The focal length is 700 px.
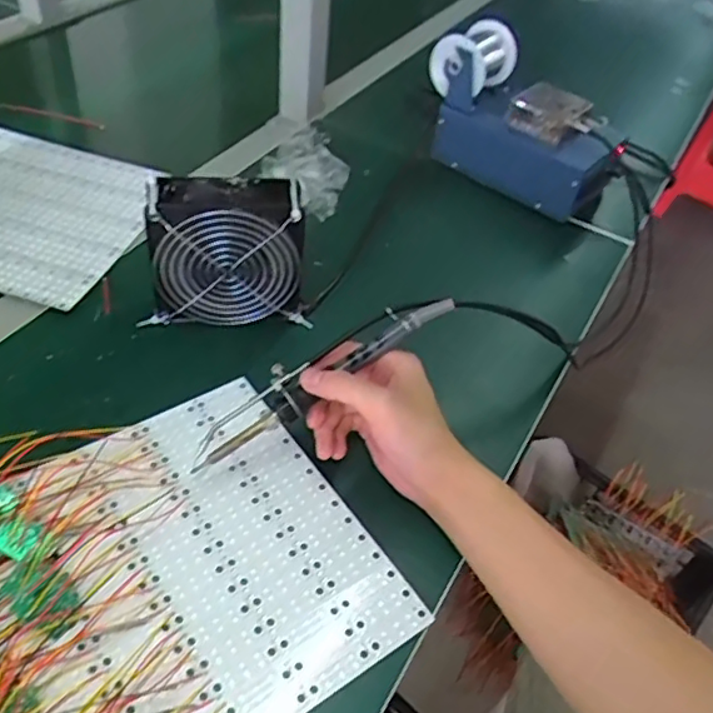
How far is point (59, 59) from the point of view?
1.05m

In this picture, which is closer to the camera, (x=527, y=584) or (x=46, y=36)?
(x=527, y=584)

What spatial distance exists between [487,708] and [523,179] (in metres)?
0.83

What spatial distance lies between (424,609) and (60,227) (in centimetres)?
48.5

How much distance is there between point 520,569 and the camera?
42.7cm

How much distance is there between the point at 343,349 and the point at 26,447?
22.7 centimetres

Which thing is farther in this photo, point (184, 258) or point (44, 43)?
point (44, 43)

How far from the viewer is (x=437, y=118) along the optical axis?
77.8 cm

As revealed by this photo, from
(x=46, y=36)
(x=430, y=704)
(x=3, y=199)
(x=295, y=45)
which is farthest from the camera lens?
(x=430, y=704)

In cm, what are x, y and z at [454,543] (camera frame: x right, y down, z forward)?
(6.6, 12.6, 46.8)

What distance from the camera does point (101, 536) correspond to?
1.469 ft

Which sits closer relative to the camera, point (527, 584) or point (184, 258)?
point (527, 584)

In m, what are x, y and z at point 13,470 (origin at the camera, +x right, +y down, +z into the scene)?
(-0.232, 0.077, 0.462)

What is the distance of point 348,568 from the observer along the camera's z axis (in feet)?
1.49

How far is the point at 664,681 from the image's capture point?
372mm

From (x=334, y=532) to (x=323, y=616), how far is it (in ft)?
0.19

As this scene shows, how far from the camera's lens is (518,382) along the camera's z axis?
614mm

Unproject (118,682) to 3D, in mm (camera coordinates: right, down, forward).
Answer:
(-136, 185, 387)

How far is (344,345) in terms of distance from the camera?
49.8 centimetres

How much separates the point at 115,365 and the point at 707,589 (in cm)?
112.6

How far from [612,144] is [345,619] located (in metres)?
0.56

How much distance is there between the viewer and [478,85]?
0.74 metres

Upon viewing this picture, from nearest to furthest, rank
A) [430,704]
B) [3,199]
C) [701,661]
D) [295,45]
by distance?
[701,661], [3,199], [295,45], [430,704]
